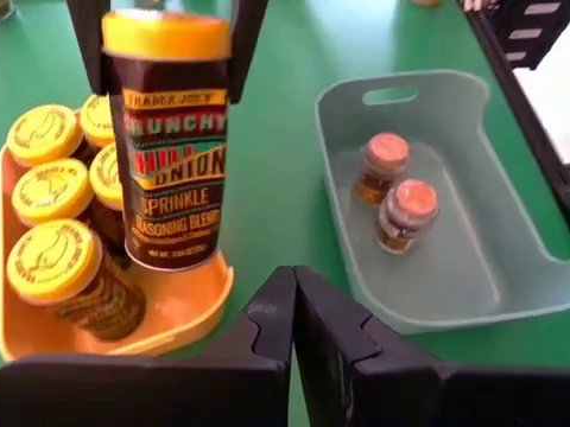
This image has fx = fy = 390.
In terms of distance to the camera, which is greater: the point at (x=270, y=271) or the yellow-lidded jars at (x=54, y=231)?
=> the point at (x=270, y=271)
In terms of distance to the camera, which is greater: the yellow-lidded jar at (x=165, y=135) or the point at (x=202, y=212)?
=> the point at (x=202, y=212)
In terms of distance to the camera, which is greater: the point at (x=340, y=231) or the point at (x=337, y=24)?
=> the point at (x=337, y=24)
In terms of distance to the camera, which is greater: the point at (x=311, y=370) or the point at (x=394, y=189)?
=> the point at (x=394, y=189)
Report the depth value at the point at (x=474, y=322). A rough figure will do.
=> 22 centimeters
